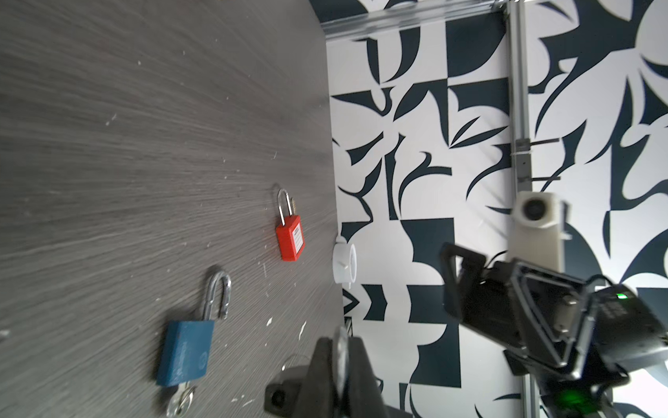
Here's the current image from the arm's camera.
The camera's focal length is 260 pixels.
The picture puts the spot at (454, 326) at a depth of 0.692 metres.
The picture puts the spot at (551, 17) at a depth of 0.585 metres.
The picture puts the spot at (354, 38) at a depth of 0.687 metres.
